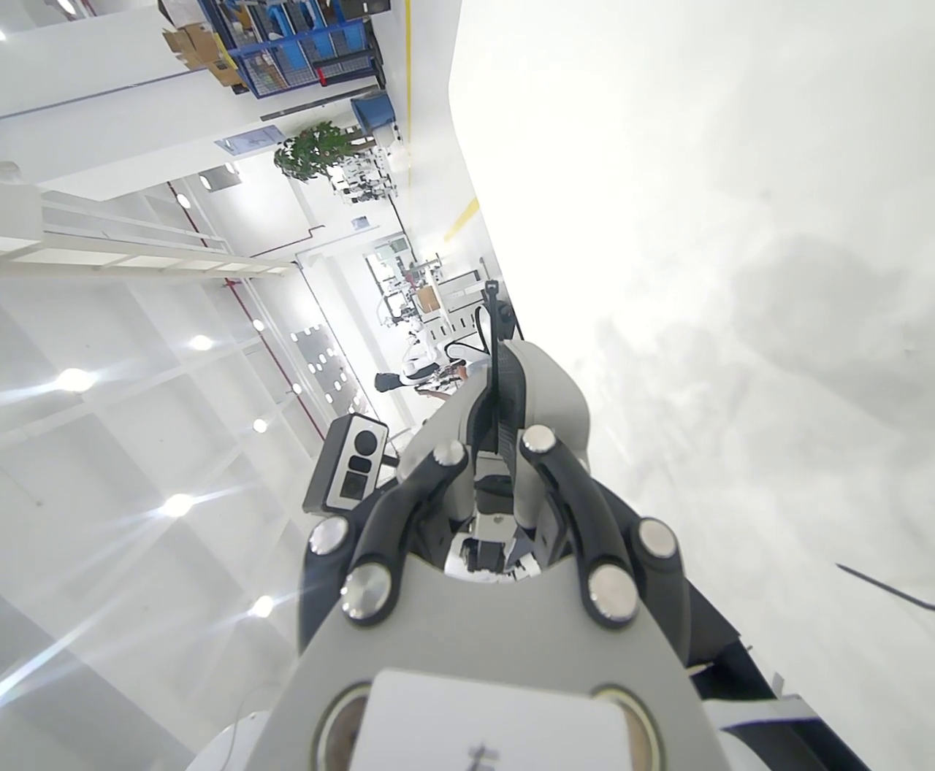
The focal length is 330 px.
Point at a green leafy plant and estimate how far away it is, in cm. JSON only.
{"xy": [307, 156], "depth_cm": 472.2}
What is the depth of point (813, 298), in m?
0.128
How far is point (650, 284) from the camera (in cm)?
21.1
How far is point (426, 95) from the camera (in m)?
3.009
